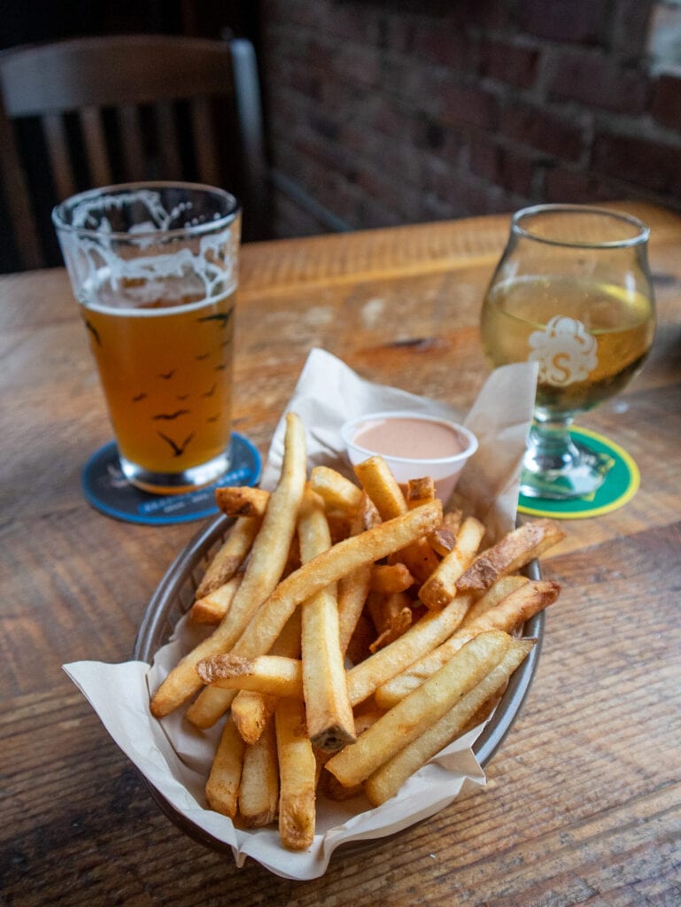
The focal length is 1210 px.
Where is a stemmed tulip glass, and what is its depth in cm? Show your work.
Pixel: (570, 328)
Endpoints: (560, 496), (578, 205)
Apparent size = √((578 - 560)² + (496 - 205)²) = 292 px
True size ≈ 14.7 cm
Depth = focal length × true size / apparent size = 1210 × 14.7 / 292 = 60.9 cm
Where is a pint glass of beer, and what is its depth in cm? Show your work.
Pixel: (158, 321)
Endpoints: (140, 185), (183, 490)
Apparent size = √((183 - 140)² + (490 - 185)²) = 308 px
True size ≈ 15.3 cm
Depth = focal length × true size / apparent size = 1210 × 15.3 / 308 = 60.1 cm
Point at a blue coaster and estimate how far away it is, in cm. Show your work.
Pixel: (160, 506)
Endpoints: (86, 495), (259, 479)
Apparent size = √((259 - 86)² + (495 - 479)²) = 174 px
True size ≈ 8.9 cm
Depth = focal length × true size / apparent size = 1210 × 8.9 / 174 = 61.9 cm
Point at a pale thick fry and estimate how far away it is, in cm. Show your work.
Pixel: (252, 581)
Endpoints: (162, 715), (301, 423)
Apparent size = √((301 - 162)² + (715 - 423)²) = 323 px
True size ≈ 13.1 cm
Depth = focal length × true size / apparent size = 1210 × 13.1 / 323 = 49.1 cm
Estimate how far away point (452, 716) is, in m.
0.433
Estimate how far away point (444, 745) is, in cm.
43.2
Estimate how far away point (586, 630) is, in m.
0.526
